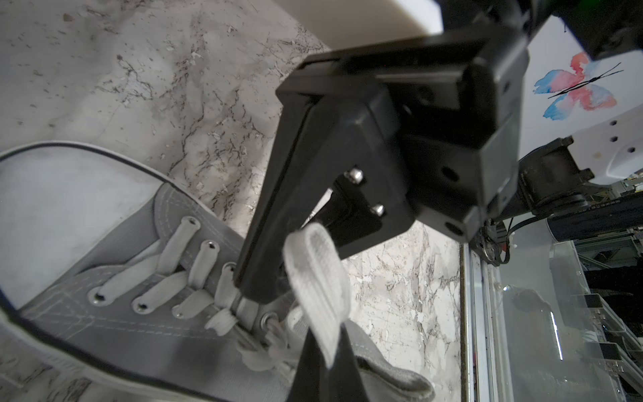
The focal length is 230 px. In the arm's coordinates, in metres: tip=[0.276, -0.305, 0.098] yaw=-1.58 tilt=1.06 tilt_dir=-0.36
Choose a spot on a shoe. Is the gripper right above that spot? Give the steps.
Shoe: pixel (124, 303)
Spot straight below the gripper: (263, 333)
Offset right in the image ≈ -0.077 m
Offset up in the image ≈ 0.011 m
Image right, in the arm's axes = (cos(yaw), sin(yaw)) = (cos(-1.58), sin(-1.58)) = (-0.009, -1.000)
Image up, in the arm's axes = (-sin(yaw), cos(yaw)) = (1.000, -0.009)
Move = offset right × image right + offset up × image up = -0.077 × (-0.009, -1.000) + 0.011 × (1.000, -0.009) = (0.012, 0.077) m
New position = tip + move = (0.276, -0.305) + (0.012, 0.077) = (0.288, -0.228) m
Distance to move = √(0.012² + 0.077²) = 0.078 m
Lined up (within 0.02 m)? 0.078 ≥ 0.02, so no
